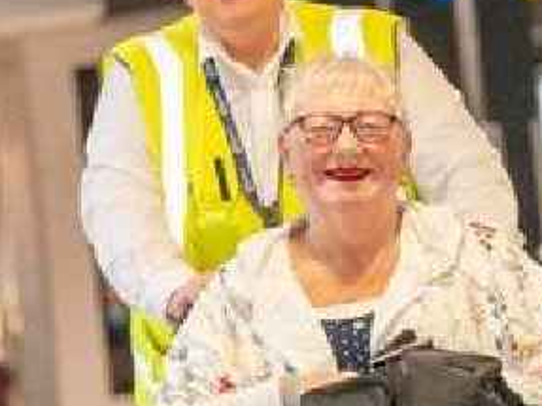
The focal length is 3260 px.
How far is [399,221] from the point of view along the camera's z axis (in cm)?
438

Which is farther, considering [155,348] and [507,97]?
[507,97]

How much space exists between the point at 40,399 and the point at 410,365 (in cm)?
1338

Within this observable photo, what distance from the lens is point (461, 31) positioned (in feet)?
43.0

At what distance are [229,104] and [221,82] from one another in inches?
1.4

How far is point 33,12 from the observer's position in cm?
1432

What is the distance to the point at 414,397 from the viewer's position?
3865 mm

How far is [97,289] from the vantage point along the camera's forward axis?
53.5 feet

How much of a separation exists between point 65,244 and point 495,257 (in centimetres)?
1207

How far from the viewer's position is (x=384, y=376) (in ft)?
12.8

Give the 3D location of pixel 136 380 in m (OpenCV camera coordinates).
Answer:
(-0.20, 0.27, 4.90)

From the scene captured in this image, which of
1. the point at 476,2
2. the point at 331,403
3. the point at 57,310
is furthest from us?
the point at 57,310

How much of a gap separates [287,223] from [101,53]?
11.5 metres

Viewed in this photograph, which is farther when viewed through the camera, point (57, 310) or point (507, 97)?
point (57, 310)

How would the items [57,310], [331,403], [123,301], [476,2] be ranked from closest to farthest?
1. [331,403]
2. [123,301]
3. [476,2]
4. [57,310]

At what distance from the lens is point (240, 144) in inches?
189

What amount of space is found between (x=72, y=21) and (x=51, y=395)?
8.47ft

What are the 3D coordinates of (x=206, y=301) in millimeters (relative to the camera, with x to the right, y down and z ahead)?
(-85, 131, 4343)

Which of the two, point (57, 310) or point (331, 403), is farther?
point (57, 310)

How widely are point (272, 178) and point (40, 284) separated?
1196cm

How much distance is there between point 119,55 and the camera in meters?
4.82

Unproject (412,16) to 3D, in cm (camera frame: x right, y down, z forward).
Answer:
(80, -106, 1851)

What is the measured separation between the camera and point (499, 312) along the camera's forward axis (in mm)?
4308
